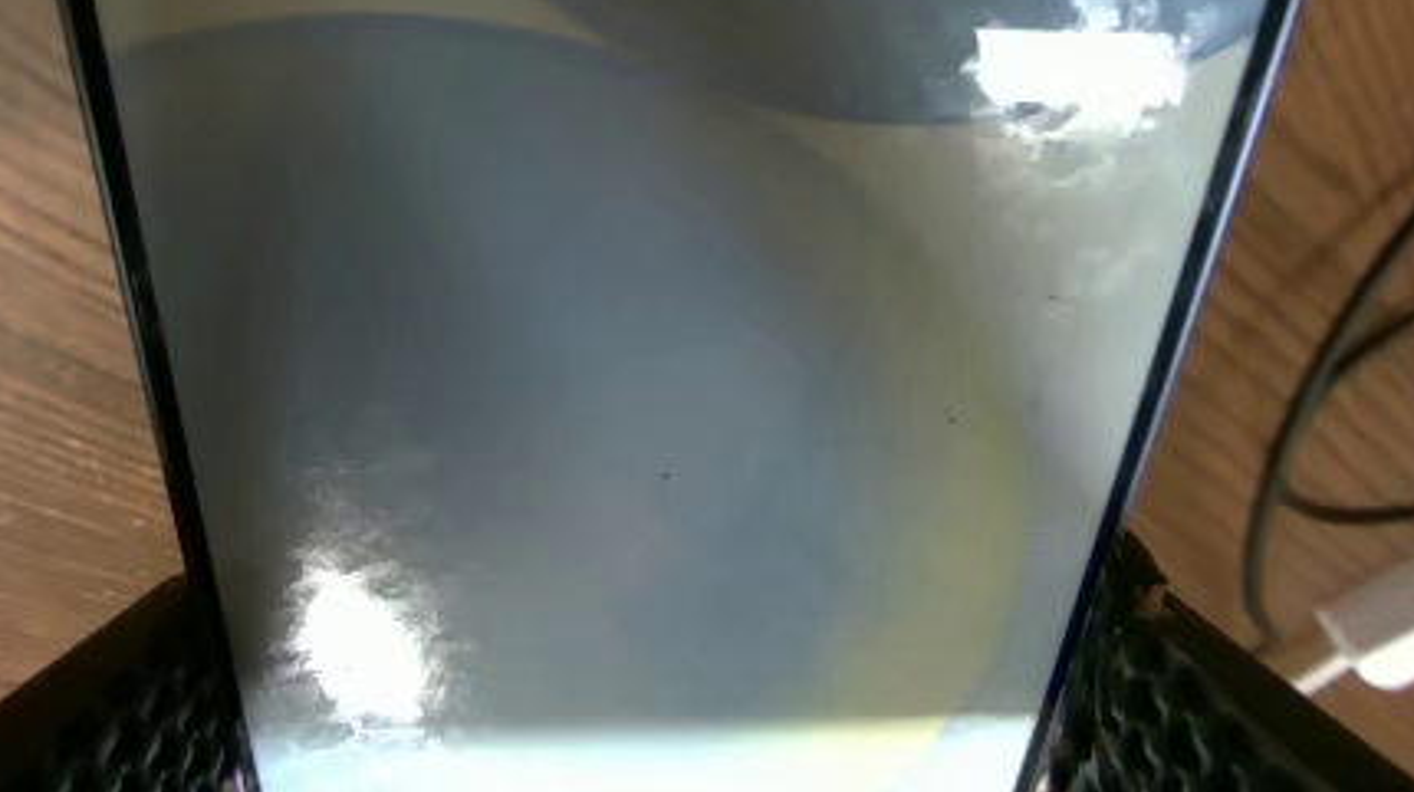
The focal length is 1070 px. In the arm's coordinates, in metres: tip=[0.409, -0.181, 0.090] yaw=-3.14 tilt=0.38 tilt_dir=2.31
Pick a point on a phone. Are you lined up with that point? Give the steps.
Phone: pixel (669, 257)
Where the gripper would land: (593, 636)
Gap right in the image ≈ 0.005 m
Gap up in the image ≈ 0.041 m
Image right, in the arm's axes = (cos(yaw), sin(yaw)) = (cos(-3.14), sin(-3.14)) = (-1.000, -0.002)
Image up, in the arm's axes = (-sin(yaw), cos(yaw)) = (0.002, -1.000)
Move = gap right * image right + gap up * image up = 0.005 * (-1.000, -0.002) + 0.041 * (0.002, -1.000) = (-0.005, -0.041) m
Target = tip + move = (0.409, -0.181) + (-0.005, -0.041) = (0.404, -0.222) m
Length of the move = sqrt((-0.005)^2 + (-0.041)^2) = 0.041 m
Lined up (within 0.02 m)? 0.041 >= 0.02, so no
